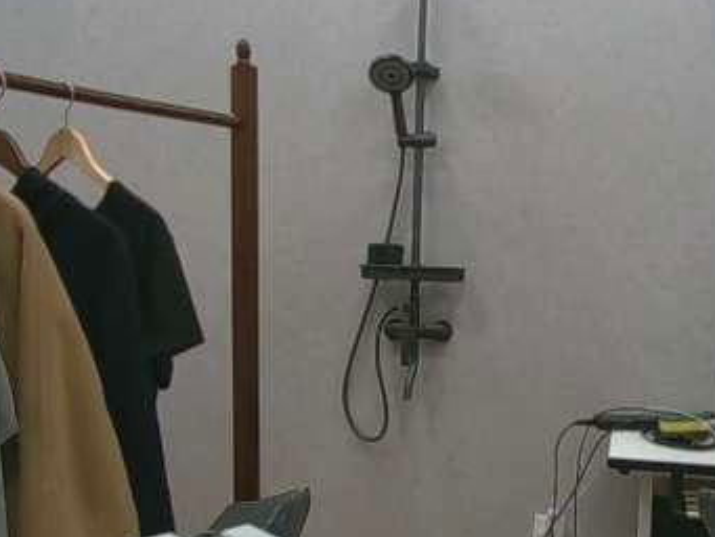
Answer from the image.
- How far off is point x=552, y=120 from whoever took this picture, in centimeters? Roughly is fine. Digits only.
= 225
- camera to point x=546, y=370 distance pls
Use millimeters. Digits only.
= 2260
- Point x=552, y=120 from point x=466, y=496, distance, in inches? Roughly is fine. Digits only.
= 43
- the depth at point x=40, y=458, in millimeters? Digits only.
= 1039
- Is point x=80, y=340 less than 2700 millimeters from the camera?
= yep
